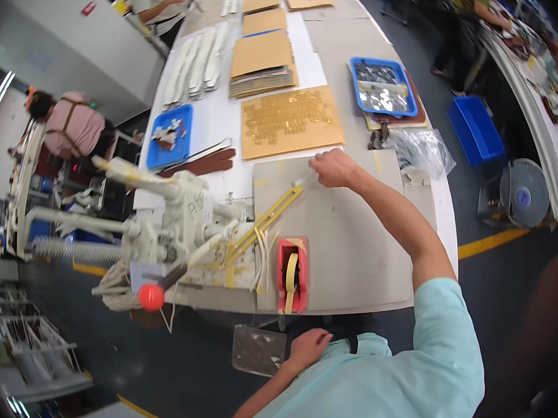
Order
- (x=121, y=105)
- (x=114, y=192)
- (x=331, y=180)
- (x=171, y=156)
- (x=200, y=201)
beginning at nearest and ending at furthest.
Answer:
1. (x=200, y=201)
2. (x=331, y=180)
3. (x=171, y=156)
4. (x=121, y=105)
5. (x=114, y=192)

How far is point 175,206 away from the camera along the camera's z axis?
0.410 metres

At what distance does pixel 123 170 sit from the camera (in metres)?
0.262

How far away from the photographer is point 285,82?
73.8 centimetres

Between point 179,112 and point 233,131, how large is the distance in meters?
0.281

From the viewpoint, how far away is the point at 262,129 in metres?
0.738

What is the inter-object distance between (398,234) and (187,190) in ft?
1.398

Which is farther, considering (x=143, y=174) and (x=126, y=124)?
(x=126, y=124)

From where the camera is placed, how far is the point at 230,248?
25.00 inches

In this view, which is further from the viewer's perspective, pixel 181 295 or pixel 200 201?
pixel 181 295

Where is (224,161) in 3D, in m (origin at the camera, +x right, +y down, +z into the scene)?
(-0.193, -0.167, 0.749)

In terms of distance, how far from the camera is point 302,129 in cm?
71.5

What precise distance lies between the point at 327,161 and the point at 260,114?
0.385m

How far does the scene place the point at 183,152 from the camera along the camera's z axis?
2.516 feet

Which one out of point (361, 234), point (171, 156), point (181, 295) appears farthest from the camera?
point (171, 156)

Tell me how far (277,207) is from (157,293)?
443mm

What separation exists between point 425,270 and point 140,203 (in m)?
0.975

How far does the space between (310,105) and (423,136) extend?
0.416 m

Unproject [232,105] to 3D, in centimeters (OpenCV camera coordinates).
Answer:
(-18.2, -41.0, 79.1)

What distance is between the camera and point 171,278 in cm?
26.8

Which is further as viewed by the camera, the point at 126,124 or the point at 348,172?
the point at 126,124

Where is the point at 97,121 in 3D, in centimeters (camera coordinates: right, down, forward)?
(-115.0, -55.0, 95.7)

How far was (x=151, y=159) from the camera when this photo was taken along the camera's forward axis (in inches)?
31.36
